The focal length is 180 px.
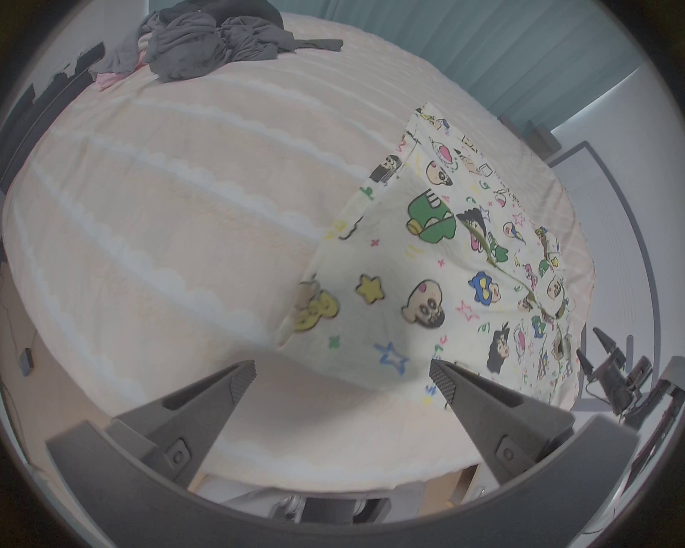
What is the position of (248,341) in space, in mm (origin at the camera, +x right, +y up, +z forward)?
(-54, -39, 97)

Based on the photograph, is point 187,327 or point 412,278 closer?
point 187,327

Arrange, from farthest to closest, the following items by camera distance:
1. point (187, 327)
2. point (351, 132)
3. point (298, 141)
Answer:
1. point (351, 132)
2. point (298, 141)
3. point (187, 327)

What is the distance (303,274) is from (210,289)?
2.31 inches

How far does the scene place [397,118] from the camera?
21.2cm

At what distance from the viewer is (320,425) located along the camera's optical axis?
9.7cm

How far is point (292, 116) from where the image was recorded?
0.502 ft

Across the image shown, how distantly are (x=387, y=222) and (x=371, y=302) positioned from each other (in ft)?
0.229

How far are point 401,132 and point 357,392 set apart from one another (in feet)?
0.940

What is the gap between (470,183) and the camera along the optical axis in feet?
0.730

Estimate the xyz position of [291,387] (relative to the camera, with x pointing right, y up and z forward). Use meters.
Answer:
(-0.030, -0.068, 0.097)

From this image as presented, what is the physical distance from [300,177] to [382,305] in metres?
0.117

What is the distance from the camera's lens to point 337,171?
5.91 inches

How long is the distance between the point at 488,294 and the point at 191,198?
284 mm

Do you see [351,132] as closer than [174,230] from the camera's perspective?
No

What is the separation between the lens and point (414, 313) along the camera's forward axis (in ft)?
0.431

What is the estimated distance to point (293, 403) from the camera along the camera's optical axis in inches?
3.75

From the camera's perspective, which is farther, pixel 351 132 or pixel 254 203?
pixel 351 132

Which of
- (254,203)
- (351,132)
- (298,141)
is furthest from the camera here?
(351,132)

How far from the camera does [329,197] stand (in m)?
0.140

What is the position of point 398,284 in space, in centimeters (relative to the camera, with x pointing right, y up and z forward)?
(4.2, -0.8, 13.4)

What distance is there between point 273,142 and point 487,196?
1.006 feet

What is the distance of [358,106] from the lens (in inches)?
7.63
